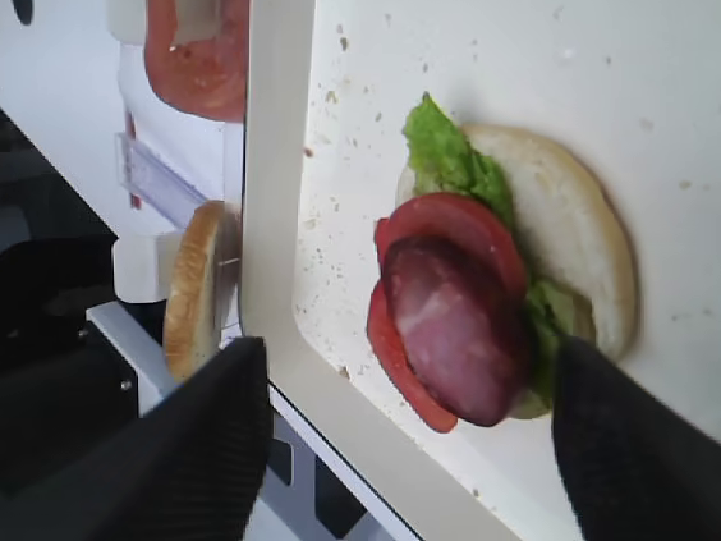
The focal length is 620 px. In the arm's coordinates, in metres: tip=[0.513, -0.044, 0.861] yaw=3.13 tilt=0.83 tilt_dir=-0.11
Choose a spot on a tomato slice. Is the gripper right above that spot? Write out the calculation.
Tomato slice: at (387, 345)
Where the gripper would land: (611, 284)
Error right in the picture ~ -0.073 m
Error up in the picture ~ -0.043 m
Picture right, in the arm's axes = (cos(yaw), sin(yaw)) = (cos(3.13), sin(3.13)) = (-1.000, 0.012)
Picture up, in the arm's axes = (-sin(yaw), cos(yaw)) = (-0.012, -1.000)
Move = error right * picture right + error up * picture up = -0.073 * (-1.000, 0.012) + (-0.043) * (-0.012, -1.000) = (0.074, 0.042) m
New position = tip + move = (0.513, -0.044) + (0.074, 0.042) = (0.587, -0.002) m
Distance to move = sqrt(0.074**2 + 0.042**2) = 0.085 m
Lined up (within 0.02 m)? 0.085 >= 0.02, so no
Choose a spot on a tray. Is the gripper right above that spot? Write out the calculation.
Tray: at (592, 39)
Where the gripper would land: (611, 284)
Error right in the picture ~ -0.019 m
Error up in the picture ~ 0.062 m
Picture right, in the arm's axes = (cos(yaw), sin(yaw)) = (cos(3.13), sin(3.13)) = (-1.000, 0.012)
Picture up, in the arm's axes = (-sin(yaw), cos(yaw)) = (-0.012, -1.000)
Move = error right * picture right + error up * picture up = -0.019 * (-1.000, 0.012) + 0.062 * (-0.012, -1.000) = (0.018, -0.062) m
New position = tip + move = (0.513, -0.044) + (0.018, -0.062) = (0.531, -0.106) m
Distance to move = sqrt(0.018**2 + (-0.062)**2) = 0.065 m
Lined up (within 0.02 m)? 0.065 >= 0.02, so no
